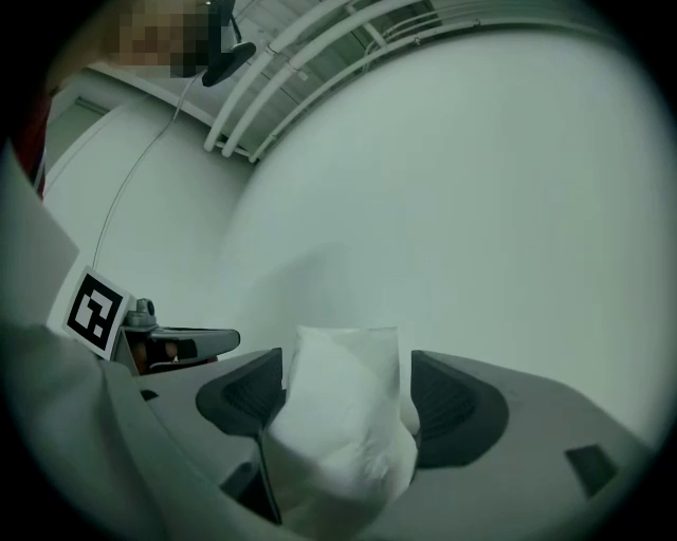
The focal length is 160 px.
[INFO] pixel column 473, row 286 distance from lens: 113 mm
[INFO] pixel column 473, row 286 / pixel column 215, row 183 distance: 1755 mm
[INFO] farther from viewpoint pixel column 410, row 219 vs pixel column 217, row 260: Pixel column 217, row 260
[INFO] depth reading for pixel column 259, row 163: 1258 mm
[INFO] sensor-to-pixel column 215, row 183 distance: 1092 mm
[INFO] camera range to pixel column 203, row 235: 980 mm
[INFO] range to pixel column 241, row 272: 484 mm
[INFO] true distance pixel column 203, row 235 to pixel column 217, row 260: 273 mm
